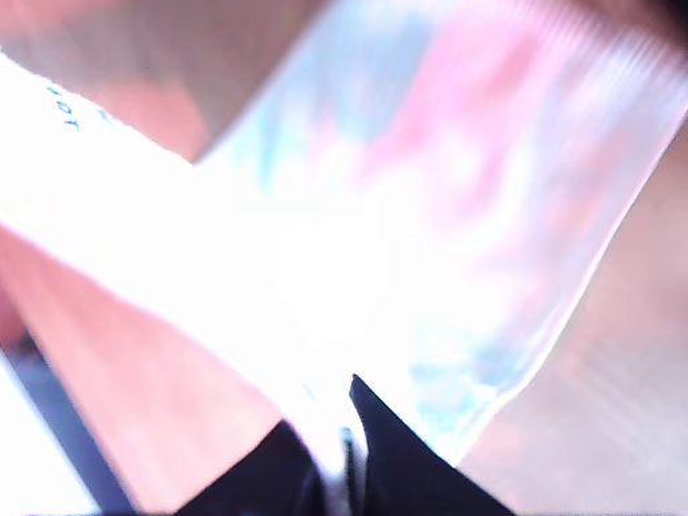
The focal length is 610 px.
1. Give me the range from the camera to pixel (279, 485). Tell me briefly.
8.4cm, roughly.
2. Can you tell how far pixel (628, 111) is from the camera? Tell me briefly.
Roughly 37.4cm.
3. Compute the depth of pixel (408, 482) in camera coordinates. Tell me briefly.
8.5cm, roughly.
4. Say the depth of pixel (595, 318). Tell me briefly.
Estimated at 35.7cm.
